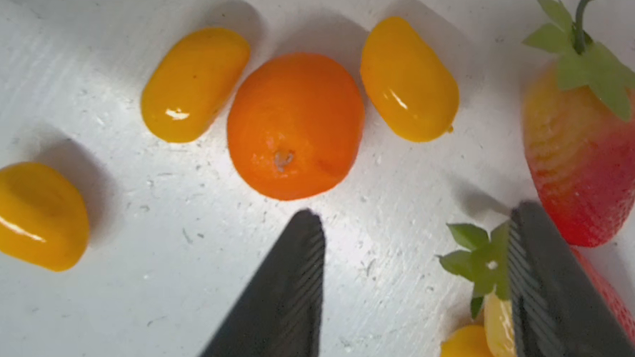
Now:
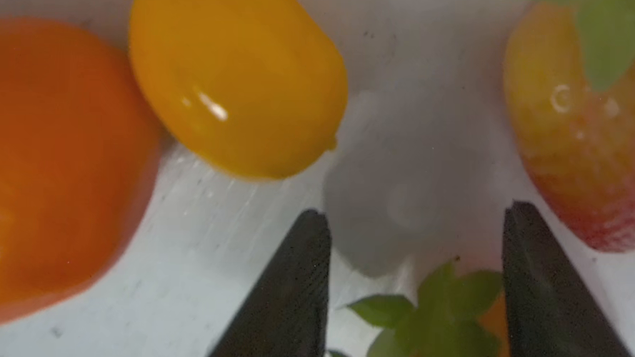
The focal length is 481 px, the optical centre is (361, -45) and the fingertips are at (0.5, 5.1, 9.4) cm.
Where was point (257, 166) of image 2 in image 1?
[413, 135]
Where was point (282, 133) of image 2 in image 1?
[426, 117]
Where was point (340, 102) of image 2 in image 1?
[454, 107]
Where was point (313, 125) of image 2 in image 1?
[441, 115]
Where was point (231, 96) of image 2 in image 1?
[404, 94]
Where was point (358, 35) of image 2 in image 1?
[465, 74]
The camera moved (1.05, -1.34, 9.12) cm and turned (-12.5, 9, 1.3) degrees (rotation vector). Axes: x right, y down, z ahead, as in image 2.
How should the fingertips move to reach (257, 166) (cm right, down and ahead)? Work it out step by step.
Same point in image 1: (413, 135)
Lens distortion: small
With the camera's turn undone = (413, 135) rotated by (12.5, -9, -1.3) degrees = (339, 22)
Parallax in y = 22 − 166 = -144 px
Pixels from centre = 22 − (-45) = 67 px
Depth = (focal length × move down − pixels from centre × move ahead) / parallax = (481 × (-1.34) − 67 × 9.12) / (-144) = (-644.54 − 611.04) / (-144) = -1255.58 / (-144) = 8.7 cm
Right of the camera ≈ -1.9 cm
Down from the camera ≈ 3.6 cm
From the fingertips = (right, down, depth) − fingertips = (-1.9, 3.6, 8.7) − (0.5, 5.1, 9.4) = (-2.4, -1.5, -0.7) cm
Between the fingers? maybe
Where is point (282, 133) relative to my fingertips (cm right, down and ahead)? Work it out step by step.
Same point in image 1: (426, 117)
Lens distortion: small
With the camera's turn undone = (426, 117) rotated by (12.5, -9, -1.3) degrees = (351, 5)
Parallax in y = 5 − 133 = -128 px
Pixels from centre = 5 − (-45) = 50 px
Depth = (focal length × move down − pixels from centre × move ahead) / parallax = (481 × (-1.34) − 50 × 9.12) / (-128) = (-644.54 − 456) / (-128) = -1100.54 / (-128) = 8.6 cm
Right of the camera ≈ -1.4 cm
Down from the camera ≈ 3.0 cm
From the fingertips = (right, down, depth) − fingertips = (-1.4, 3.0, 8.6) − (0.5, 5.1, 9.4) = (-1.9, -2.1, -0.8) cm
Between the fingers? no
